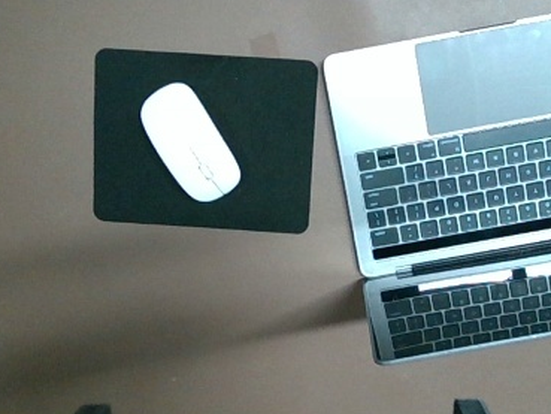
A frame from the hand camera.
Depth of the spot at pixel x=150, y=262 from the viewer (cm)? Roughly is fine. 57 centimeters
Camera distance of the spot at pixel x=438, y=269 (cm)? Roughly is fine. 53 centimeters
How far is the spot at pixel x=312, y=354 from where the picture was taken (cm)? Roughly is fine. 57 centimeters
